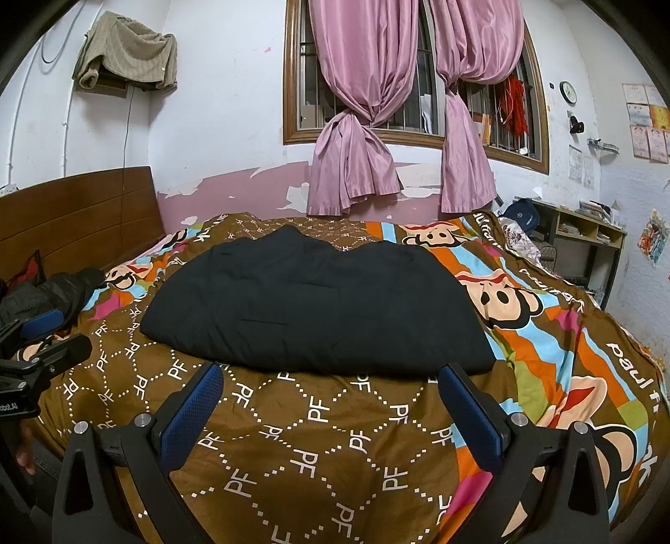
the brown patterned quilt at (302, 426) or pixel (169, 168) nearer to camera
the brown patterned quilt at (302, 426)
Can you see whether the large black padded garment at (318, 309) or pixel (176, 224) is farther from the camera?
pixel (176, 224)
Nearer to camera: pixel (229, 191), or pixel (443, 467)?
pixel (443, 467)
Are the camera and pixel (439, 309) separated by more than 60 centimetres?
no
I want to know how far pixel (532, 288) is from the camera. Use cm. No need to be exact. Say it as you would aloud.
sixty-seven centimetres
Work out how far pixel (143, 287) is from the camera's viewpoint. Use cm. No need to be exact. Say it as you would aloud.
sixty-eight centimetres
